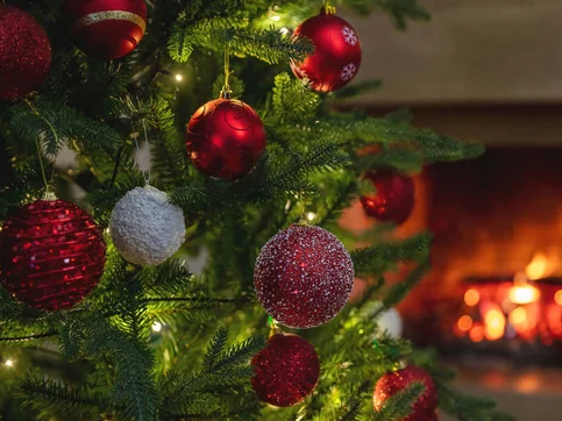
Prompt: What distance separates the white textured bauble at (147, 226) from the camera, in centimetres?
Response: Depth: 86.1 centimetres.

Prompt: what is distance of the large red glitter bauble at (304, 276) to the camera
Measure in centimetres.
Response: 87.1 centimetres from the camera.

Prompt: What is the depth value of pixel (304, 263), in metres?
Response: The depth is 0.873 metres.

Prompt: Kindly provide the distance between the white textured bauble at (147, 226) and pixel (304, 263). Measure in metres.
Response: roughly 0.124 metres

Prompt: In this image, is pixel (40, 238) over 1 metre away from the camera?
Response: no

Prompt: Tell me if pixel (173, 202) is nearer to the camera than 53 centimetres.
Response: no

